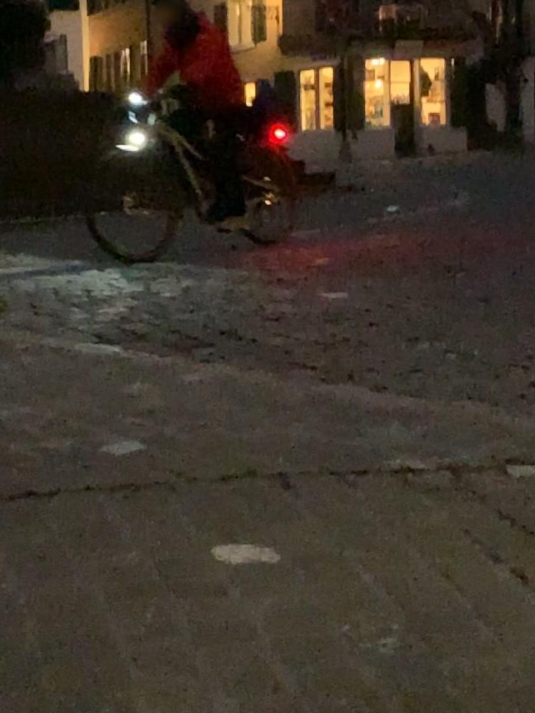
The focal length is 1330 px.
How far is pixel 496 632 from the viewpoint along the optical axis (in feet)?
5.98

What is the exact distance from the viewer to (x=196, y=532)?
238 cm

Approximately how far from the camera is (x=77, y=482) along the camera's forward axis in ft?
9.19

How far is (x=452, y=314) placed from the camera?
4860mm

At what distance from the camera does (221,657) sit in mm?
1740

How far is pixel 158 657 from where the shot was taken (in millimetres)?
1737

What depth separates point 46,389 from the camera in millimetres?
3875

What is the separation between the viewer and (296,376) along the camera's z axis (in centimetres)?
398
